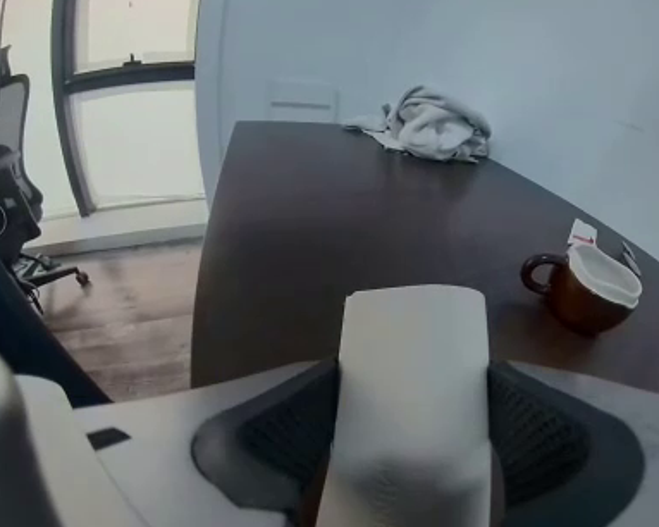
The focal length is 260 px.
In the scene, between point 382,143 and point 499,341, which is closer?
point 499,341

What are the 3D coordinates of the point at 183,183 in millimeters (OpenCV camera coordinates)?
(-1057, -531, 1795)

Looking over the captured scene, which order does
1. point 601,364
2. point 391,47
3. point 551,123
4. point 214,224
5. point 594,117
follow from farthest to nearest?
point 391,47, point 551,123, point 594,117, point 214,224, point 601,364

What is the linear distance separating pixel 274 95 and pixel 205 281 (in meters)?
1.44

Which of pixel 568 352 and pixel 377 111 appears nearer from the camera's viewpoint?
pixel 568 352

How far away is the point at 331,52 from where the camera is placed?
4.063ft

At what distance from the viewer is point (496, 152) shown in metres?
0.76

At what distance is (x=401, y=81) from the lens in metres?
1.26

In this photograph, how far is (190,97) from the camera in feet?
4.81

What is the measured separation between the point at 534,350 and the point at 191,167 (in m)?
2.06

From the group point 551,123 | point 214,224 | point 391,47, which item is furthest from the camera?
point 391,47

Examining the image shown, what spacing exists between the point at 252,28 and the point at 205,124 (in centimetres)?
56.6

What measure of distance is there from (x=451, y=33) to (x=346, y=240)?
1.22 m

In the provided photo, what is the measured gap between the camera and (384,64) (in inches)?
51.96

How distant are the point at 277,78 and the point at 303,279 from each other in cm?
146.1

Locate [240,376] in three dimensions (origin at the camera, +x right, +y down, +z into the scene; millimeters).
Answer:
(-65, 79, 186)

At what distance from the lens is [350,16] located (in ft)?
3.68

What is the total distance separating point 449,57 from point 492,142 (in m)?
0.50

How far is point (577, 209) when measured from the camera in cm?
49.7

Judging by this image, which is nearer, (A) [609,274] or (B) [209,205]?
(A) [609,274]

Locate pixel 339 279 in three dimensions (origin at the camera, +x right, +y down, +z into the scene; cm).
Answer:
(1.0, 1.7, 27.1)

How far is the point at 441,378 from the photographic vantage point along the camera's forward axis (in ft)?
0.28

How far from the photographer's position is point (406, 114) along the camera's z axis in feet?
2.13
